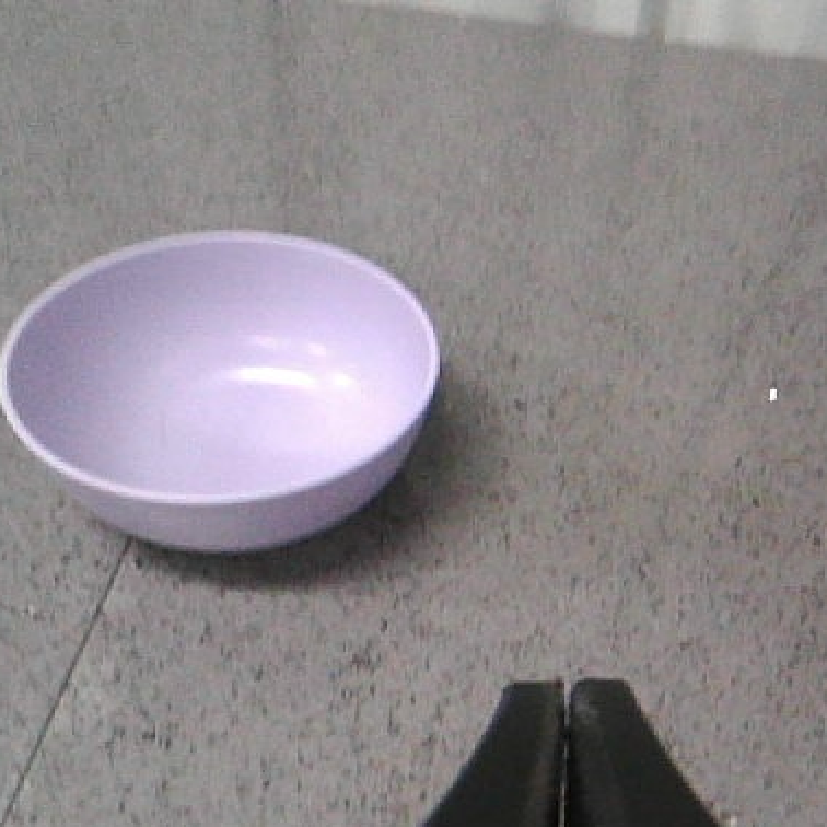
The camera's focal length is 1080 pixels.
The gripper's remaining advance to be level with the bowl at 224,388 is 11.4 inches.
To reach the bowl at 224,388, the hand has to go left.
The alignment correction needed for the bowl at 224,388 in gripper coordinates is 4.9 inches to the left and 1.5 inches down.
